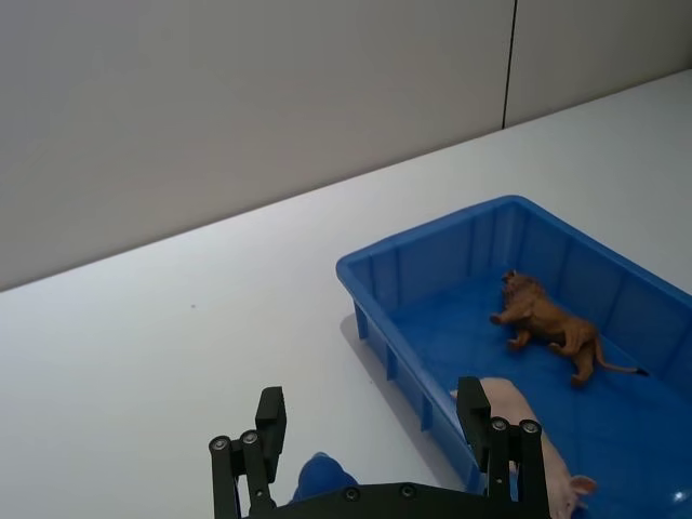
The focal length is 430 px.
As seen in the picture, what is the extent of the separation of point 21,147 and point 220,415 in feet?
1.05

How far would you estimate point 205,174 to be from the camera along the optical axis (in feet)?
1.60

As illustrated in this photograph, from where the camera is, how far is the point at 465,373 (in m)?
0.31

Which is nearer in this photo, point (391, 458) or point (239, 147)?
point (391, 458)

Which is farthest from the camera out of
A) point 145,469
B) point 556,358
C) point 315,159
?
point 315,159

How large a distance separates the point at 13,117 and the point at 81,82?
0.07 m

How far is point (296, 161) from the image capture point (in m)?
0.53

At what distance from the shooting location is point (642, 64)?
2.293 feet

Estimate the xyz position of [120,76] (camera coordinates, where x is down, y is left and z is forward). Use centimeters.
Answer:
(-16.9, 21.7, 40.3)

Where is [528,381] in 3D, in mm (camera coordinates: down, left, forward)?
(90, -126, 297)

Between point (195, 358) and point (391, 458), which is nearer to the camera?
point (391, 458)

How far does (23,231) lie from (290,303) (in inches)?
11.51

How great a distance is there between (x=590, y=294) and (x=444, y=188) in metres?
0.24

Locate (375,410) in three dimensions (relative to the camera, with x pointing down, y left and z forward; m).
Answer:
(0.110, -0.019, 0.297)

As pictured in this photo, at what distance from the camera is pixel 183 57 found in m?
0.42

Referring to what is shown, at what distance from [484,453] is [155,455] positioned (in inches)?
9.06

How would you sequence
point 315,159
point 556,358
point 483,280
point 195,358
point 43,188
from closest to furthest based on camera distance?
point 556,358, point 195,358, point 483,280, point 43,188, point 315,159

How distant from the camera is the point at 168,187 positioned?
1.559 feet

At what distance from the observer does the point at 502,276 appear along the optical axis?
1.259 feet

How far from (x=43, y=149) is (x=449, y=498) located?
1.512ft

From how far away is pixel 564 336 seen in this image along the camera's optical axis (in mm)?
303

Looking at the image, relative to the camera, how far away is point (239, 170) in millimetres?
502

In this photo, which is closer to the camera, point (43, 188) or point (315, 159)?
point (43, 188)
